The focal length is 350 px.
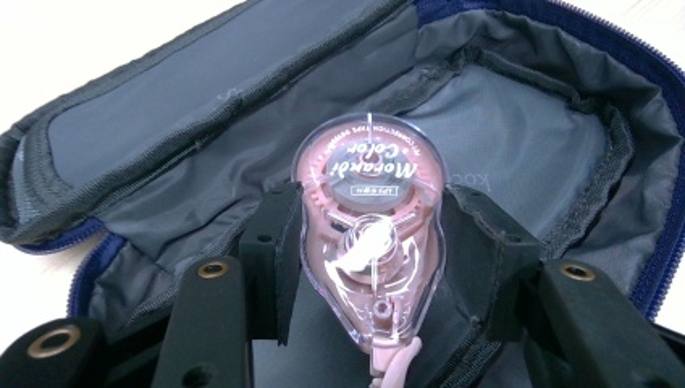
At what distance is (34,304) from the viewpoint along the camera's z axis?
0.456 feet

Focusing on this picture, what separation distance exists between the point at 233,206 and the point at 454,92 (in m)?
0.120

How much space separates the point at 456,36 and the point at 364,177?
0.112 m

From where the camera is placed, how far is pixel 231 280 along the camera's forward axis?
2.47 inches

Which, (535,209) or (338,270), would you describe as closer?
(338,270)

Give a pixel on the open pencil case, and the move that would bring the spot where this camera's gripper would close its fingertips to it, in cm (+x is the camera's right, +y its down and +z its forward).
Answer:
(517, 122), offset (7.3, -4.1, 5.0)

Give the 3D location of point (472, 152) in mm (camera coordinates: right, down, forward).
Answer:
(59, -19, 161)

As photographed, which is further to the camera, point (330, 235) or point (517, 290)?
point (330, 235)

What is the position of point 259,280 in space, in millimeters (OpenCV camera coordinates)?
(-17, 17, 70)

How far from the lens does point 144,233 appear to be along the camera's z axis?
0.130m

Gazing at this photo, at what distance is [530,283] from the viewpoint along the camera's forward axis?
0.068m

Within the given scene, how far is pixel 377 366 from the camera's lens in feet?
0.251

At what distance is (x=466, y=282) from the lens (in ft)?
0.274

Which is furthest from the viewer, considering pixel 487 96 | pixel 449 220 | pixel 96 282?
pixel 487 96

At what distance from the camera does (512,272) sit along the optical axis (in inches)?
2.74

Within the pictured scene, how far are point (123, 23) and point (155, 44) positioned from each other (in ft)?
0.118

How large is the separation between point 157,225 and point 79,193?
27 mm

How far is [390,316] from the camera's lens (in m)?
0.082
